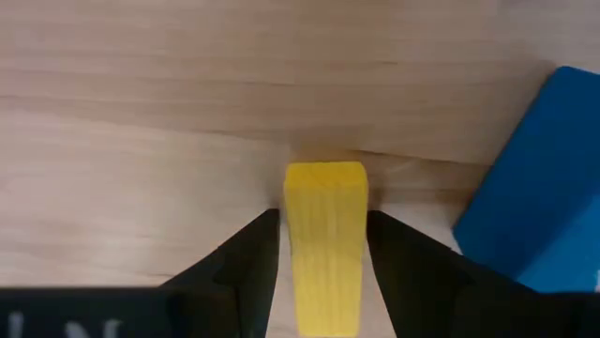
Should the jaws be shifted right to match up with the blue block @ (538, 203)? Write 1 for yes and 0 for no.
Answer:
1
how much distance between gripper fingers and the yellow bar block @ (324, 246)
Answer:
0.015 m
